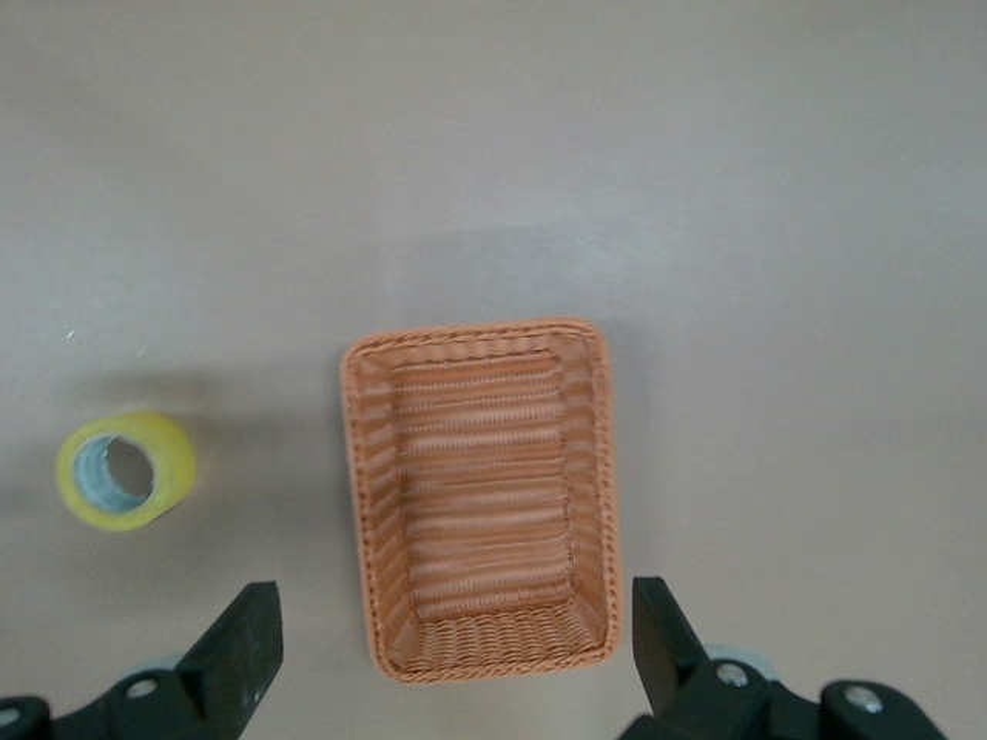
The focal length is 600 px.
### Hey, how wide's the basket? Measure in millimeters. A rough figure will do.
241 mm

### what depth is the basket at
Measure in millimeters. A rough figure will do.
607 mm

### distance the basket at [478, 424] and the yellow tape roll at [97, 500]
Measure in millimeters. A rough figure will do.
376 mm

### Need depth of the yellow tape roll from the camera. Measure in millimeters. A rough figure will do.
572 mm

